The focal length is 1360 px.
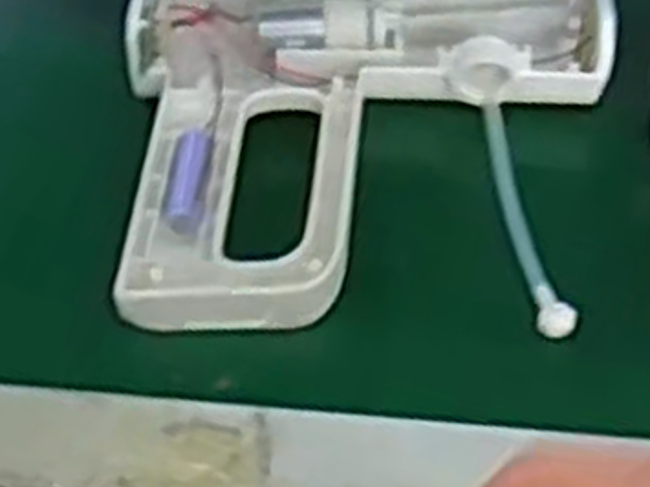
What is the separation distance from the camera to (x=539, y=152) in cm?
68.0

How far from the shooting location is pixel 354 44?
618 millimetres

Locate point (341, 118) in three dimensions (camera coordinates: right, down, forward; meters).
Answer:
(0.007, -0.055, 0.592)

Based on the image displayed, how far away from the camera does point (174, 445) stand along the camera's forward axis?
1.721 ft

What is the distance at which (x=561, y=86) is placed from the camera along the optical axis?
60.6cm

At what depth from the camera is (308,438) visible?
52.0 centimetres

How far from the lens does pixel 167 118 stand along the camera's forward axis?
1.957ft

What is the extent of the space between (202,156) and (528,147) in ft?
0.612

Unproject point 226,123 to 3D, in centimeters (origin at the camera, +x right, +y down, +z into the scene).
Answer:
(-4.2, -5.2, 58.8)

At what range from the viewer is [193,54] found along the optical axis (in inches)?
24.28

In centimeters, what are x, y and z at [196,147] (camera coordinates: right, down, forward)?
(-5.4, -4.1, 57.8)

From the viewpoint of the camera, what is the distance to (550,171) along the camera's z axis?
0.682 metres

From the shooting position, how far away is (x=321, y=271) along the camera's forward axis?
0.539 m
